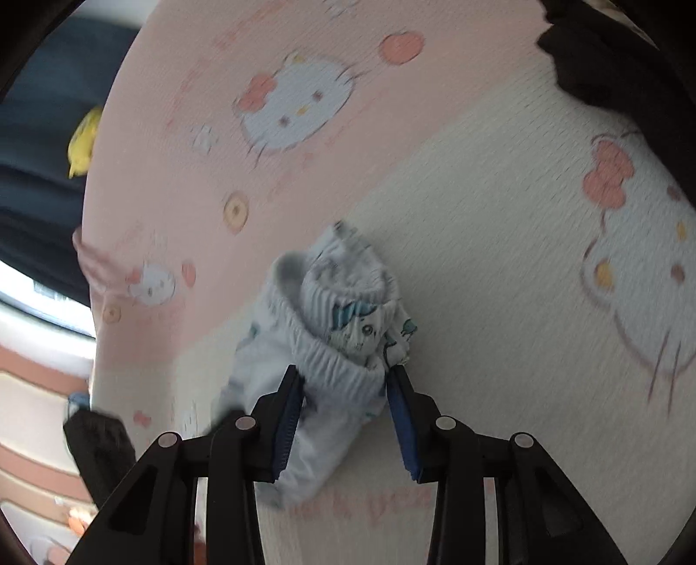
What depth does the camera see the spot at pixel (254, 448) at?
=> ~69 mm
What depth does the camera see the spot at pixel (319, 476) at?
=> ~128 mm
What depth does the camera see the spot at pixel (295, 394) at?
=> ~103 mm
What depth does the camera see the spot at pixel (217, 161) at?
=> ~362 mm
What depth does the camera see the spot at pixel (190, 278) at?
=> ~502 mm
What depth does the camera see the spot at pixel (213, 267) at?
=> ~415 mm
